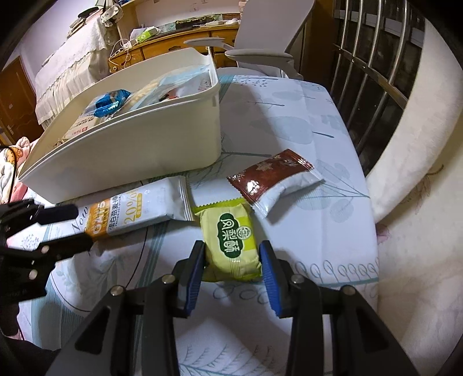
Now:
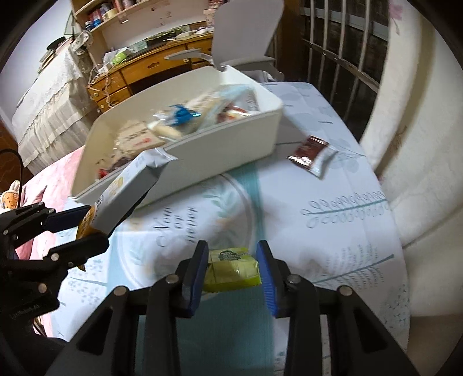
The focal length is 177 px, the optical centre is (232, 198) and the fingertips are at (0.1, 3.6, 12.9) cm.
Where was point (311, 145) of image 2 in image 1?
[278, 164]
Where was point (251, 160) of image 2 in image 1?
[180, 171]
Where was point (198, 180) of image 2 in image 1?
[117, 183]
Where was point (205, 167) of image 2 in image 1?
[117, 170]
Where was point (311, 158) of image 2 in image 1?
[266, 185]
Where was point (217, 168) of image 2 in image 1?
[134, 172]
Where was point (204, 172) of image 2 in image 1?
[119, 173]
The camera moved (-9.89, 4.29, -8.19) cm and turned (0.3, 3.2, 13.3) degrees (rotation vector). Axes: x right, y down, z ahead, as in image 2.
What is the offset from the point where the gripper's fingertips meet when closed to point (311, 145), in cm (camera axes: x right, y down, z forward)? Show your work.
Same point in image 1: (278, 164)
Lens distortion: too large to triangulate
Estimated depth ≈ 25.3 cm
Right of the camera ≈ 12.7 cm
Down from the camera ≈ -8.4 cm
From the fingertips = (right, down, depth) - fingertips = (12.7, -8.4, 25.3) - (0.1, 3.6, 12.9) = (12.6, -12.0, 12.4) cm
If I closed now, would that point be between the fingertips? no
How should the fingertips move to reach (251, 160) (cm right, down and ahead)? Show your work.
Same point in image 1: (180, 171)
Lens distortion: small
With the camera's turn undone = (180, 171) rotated by (-0.3, -3.2, -13.3) degrees = (164, 186)
Shift in x = 164 - 251 = -87 px
Pixels from centre = 164 - 232 = -68 px
Depth = (focal length × move right - pixels from centre × move ahead) / shift = (177 × (-9.89) - (-68) × (-8.19)) / (-87) = (-1750.53 - 556.92) / (-87) = -2307.45 / (-87) = 26.5 cm
Right of the camera ≈ 3.0 cm
Down from the camera ≈ -5.8 cm
From the fingertips = (right, down, depth) - fingertips = (3.0, -5.8, 26.5) - (0.1, 3.6, 12.9) = (2.9, -9.4, 13.6) cm
If I closed now, would that point be between the fingertips? no
